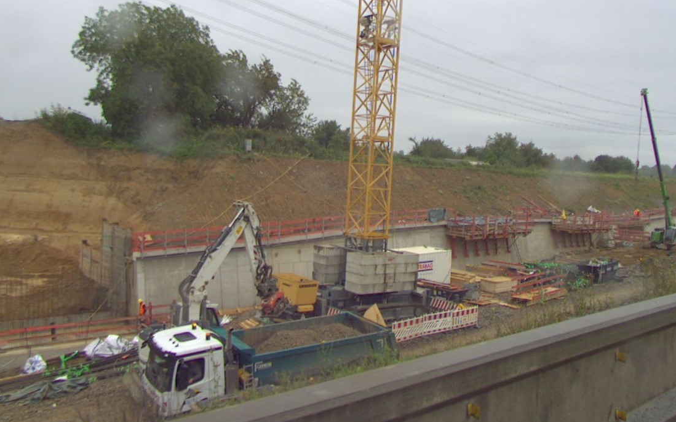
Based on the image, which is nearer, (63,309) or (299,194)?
(63,309)

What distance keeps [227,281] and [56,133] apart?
2757 cm

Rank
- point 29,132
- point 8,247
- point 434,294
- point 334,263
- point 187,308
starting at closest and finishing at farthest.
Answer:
point 187,308, point 334,263, point 434,294, point 8,247, point 29,132

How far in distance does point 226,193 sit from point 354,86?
17962 mm

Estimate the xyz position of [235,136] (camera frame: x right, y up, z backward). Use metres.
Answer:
(-9.44, 6.67, -55.78)

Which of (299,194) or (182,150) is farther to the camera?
(182,150)

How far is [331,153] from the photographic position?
63.4 m

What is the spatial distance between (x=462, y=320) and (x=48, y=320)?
2295 cm

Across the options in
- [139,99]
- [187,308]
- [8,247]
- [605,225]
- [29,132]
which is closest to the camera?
[187,308]

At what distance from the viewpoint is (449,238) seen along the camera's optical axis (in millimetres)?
55927

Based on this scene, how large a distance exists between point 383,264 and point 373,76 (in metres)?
9.29

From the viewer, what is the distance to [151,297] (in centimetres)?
3564

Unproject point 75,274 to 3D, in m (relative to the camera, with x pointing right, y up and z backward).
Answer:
(-18.48, -4.35, -41.99)

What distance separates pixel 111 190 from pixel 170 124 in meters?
10.2

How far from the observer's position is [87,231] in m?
48.3

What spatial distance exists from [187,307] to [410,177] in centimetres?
4529

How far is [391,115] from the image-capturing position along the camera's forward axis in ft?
107

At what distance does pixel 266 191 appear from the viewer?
4993 cm

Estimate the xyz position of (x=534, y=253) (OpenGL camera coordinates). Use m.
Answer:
(20.63, -4.32, -66.06)

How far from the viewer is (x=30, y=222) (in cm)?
4862

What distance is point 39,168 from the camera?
5309 centimetres

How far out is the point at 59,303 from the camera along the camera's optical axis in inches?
1486

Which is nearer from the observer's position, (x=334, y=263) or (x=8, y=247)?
(x=334, y=263)
